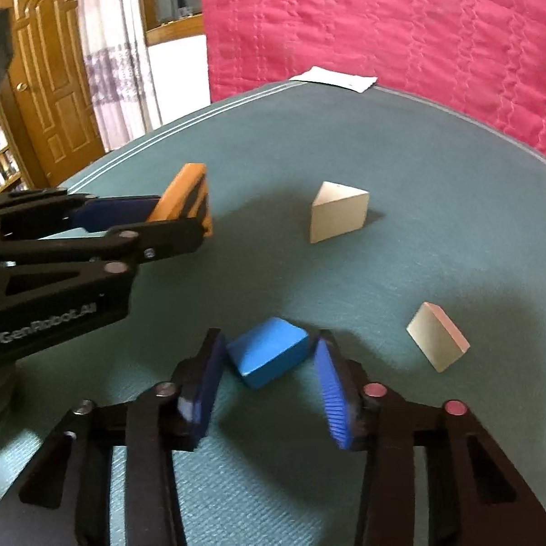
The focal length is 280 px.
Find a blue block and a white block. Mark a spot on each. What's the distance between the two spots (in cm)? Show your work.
Blue block: pixel (275, 345), depth ≈ 10.9 cm
White block: pixel (339, 206), depth ≈ 15.6 cm
Gap in the image plane ≈ 7.6 cm
Depth gap = 15.6 - 10.9 = 4.7 cm
Straight-line distance = √(gap in the image plane² + depth gap²) = √(7.6² + 4.7²) = 8.9 cm
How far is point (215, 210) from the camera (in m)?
0.20
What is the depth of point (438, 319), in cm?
10.3
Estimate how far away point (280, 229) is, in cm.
18.2
